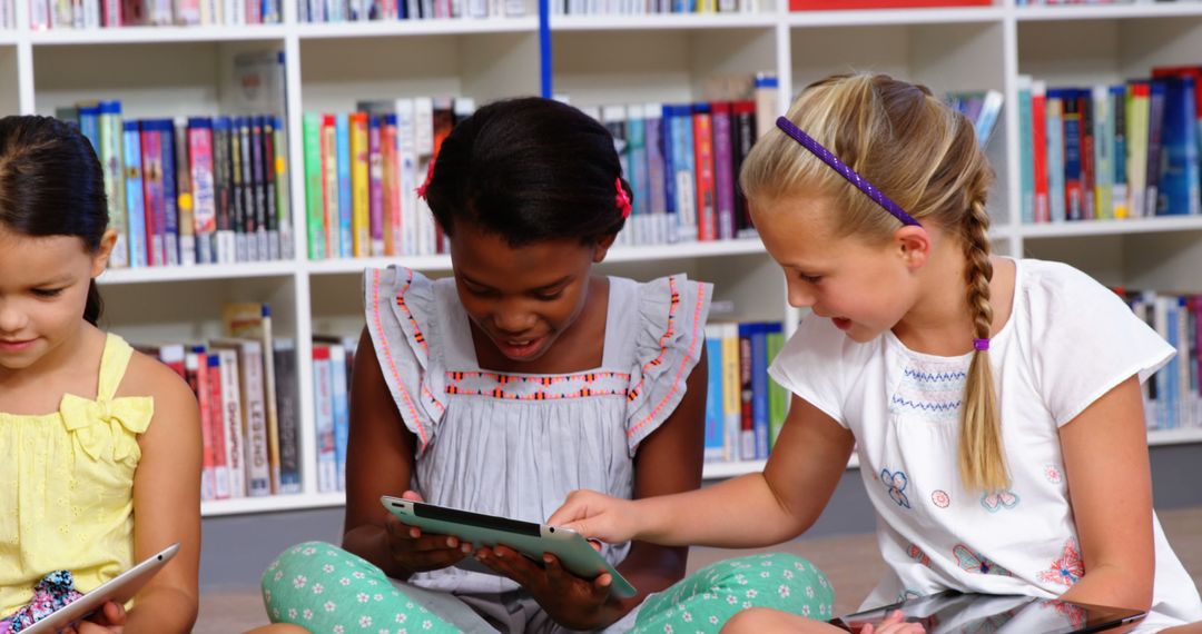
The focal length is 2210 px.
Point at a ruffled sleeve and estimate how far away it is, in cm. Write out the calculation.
Pixel: (406, 346)
Opposite edges: (390, 267), (429, 444)
Span in pixels = sqrt((429 - 390)^2 + (444 - 267)^2) = 181 px
Real span: about 17.8 cm
Distance from the camera = focal length * real span / span in pixels = 2210 * 17.8 / 181 = 217.3 cm
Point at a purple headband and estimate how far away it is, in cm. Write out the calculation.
Pixel: (845, 170)
Opposite edges: (777, 118), (920, 226)
Span in pixels = sqrt((920 - 777)^2 + (226 - 118)^2) = 179 px
Real span: about 15.8 cm
Distance from the camera = focal length * real span / span in pixels = 2210 * 15.8 / 179 = 195.1 cm
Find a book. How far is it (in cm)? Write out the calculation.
Pixel: (262, 335)
Opposite edges: (245, 301), (279, 492)
Span in pixels = sqrt((279 - 245)^2 + (492 - 301)^2) = 194 px
Real span: about 25.9 cm
Distance from the camera = focal length * real span / span in pixels = 2210 * 25.9 / 194 = 295.0 cm
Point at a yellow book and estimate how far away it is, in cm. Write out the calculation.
Pixel: (360, 186)
Opposite edges: (358, 111), (361, 256)
Span in pixels = sqrt((361 - 358)^2 + (256 - 111)^2) = 145 px
Real span: about 19.2 cm
Distance from the camera = focal length * real span / span in pixels = 2210 * 19.2 / 145 = 292.6 cm
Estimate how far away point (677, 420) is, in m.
2.122
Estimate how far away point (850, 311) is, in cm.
194.1
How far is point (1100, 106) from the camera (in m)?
3.156
